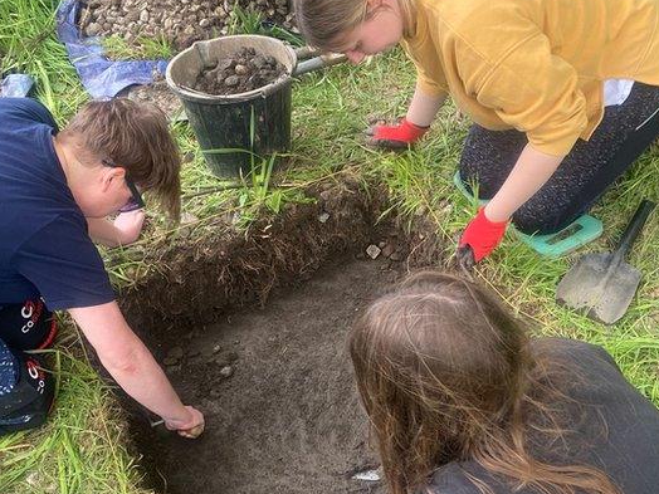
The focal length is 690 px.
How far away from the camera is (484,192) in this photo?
2631 millimetres

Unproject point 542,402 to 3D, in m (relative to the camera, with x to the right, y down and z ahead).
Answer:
(0.37, 0.27, 1.18)

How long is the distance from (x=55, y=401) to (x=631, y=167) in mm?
2247

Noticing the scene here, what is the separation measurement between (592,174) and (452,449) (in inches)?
59.1

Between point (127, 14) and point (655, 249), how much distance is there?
2.60 meters

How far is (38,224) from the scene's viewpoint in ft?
5.51

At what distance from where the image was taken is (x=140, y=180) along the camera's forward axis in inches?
72.1

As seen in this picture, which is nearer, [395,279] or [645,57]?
[645,57]

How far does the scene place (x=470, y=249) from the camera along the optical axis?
232 centimetres

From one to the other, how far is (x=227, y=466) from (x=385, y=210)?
3.82 feet

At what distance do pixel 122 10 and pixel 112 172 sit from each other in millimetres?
1971

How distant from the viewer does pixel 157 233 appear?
8.50ft

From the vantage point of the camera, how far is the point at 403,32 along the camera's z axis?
1980 millimetres

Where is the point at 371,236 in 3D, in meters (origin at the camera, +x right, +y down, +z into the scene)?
(0.18, -0.04, 2.89)

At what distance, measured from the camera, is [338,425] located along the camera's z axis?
2.45 meters

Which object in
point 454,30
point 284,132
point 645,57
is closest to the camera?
point 454,30

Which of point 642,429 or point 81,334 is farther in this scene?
point 81,334

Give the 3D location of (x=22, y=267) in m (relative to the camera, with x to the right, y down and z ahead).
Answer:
(-0.77, 0.05, 1.73)

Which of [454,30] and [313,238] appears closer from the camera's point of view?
[454,30]

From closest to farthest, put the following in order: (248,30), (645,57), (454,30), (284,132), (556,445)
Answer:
(556,445) < (454,30) < (645,57) < (284,132) < (248,30)

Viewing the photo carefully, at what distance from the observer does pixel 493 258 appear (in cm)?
248

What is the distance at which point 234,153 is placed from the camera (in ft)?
8.82

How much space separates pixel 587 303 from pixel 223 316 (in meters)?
1.42
